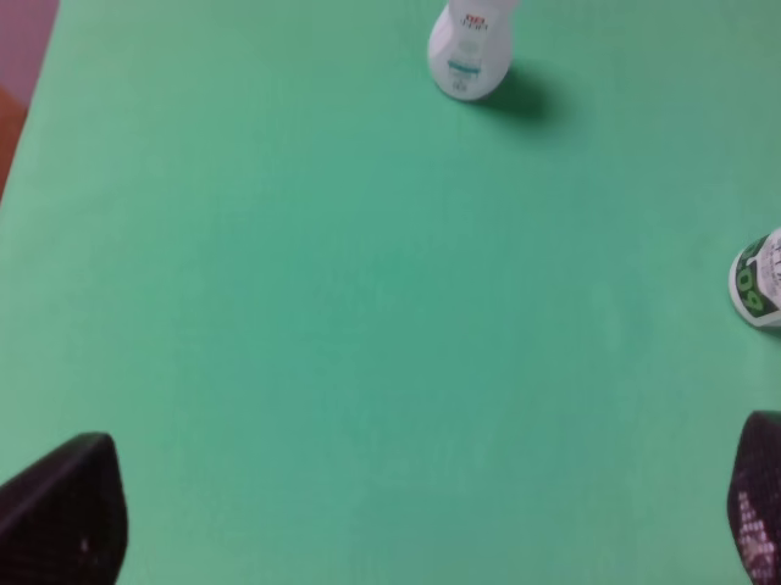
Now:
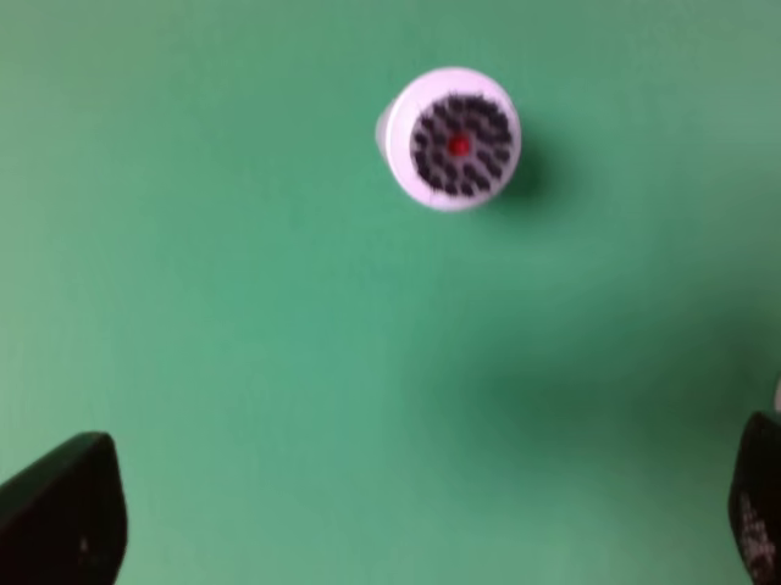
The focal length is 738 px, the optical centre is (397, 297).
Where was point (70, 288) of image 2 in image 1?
[186, 145]
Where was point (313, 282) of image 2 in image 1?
[368, 160]
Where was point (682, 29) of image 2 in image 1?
[641, 23]
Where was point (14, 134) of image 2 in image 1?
[172, 40]
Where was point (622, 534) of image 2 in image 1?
[611, 395]
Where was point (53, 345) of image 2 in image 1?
[163, 185]
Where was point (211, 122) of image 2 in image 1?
[311, 47]
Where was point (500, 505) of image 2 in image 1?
[505, 357]
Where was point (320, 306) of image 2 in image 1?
[372, 179]
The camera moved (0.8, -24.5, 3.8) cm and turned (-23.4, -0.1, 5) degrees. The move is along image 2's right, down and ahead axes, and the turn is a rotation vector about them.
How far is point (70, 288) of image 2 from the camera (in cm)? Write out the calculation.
Same point in image 1: (186, 145)
Lens distortion: small
Corrected for the turn = (186, 145) rotated by (23.4, 0.1, -5) degrees = (118, -195)
Disparity in y = -195 - 288 = -483 px
Pixels from centre = -195 - 297 = -492 px
Depth = (focal length * move down - pixels from centre * move ahead) / disparity = (738 * (-24.5) - (-492) * 3.8) / (-483) = (-18081 - (-1869.6)) / (-483) = -16211.4 / (-483) = 33.6 cm
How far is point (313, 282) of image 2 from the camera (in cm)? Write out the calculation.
Same point in image 1: (368, 160)
Lens distortion: small
Corrected for the turn = (368, 160) rotated by (23.4, 0.1, -5) degrees = (335, -195)
Disparity in y = -195 - 282 = -477 px
Pixels from centre = -195 - 297 = -492 px
Depth = (focal length * move down - pixels from centre * move ahead) / disparity = (738 * (-24.5) - (-492) * 3.8) / (-477) = (-18081 - (-1869.6)) / (-477) = -16211.4 / (-477) = 34.0 cm
